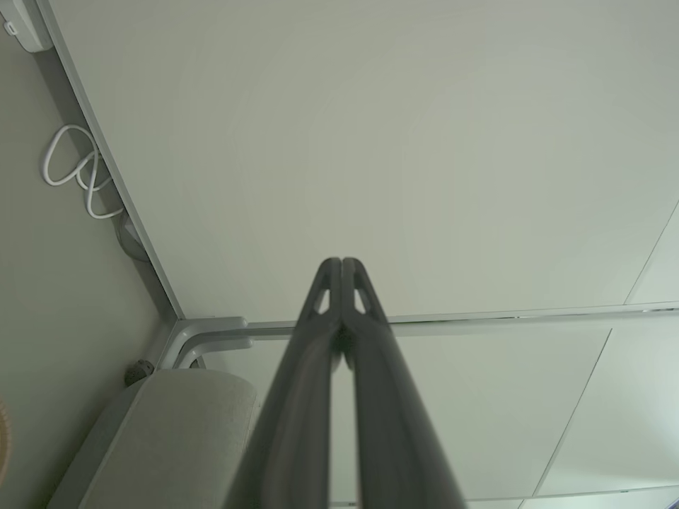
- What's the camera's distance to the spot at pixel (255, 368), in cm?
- 105.6 cm.
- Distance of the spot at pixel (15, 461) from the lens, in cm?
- 52.7 cm.
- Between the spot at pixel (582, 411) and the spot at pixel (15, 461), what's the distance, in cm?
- 143.5 cm.
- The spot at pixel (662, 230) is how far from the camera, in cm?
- 73.5 cm.
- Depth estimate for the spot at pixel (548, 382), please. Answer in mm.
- 1049 mm.
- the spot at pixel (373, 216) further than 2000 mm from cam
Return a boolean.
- False
